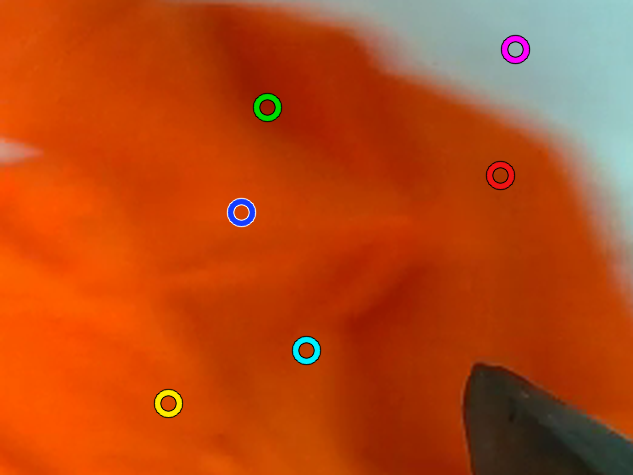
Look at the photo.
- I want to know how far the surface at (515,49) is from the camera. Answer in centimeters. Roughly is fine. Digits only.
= 21
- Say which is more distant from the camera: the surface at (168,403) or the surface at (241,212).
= surface at (168,403)
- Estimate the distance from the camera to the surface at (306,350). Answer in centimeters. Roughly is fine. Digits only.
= 23
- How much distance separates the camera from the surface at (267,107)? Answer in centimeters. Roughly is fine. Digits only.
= 22
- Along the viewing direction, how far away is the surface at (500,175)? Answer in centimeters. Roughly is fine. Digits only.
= 21
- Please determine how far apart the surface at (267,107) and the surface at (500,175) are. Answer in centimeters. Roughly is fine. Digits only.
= 5
